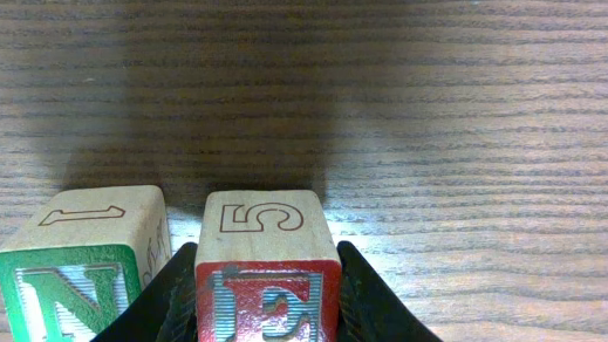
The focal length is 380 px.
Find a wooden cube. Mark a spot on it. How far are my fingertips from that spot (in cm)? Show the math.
Where the fingertips would meet: pixel (255, 266), depth ≈ 9.5 cm
Wooden cube: pixel (268, 266), depth ≈ 7.7 cm
Forward = object depth − fingertip depth = 7.7 − 9.5 = -1.8 cm
Right of the fingertips ≈ 0.3 cm
Down from the fingertips ≈ -0.6 cm
Total distance = √(forward² + right² + down²) = √((-1.8)² + 0.3² + (-0.6)²) = 1.9 cm
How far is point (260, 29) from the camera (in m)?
0.097
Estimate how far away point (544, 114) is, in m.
0.105
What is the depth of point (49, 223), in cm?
8.8
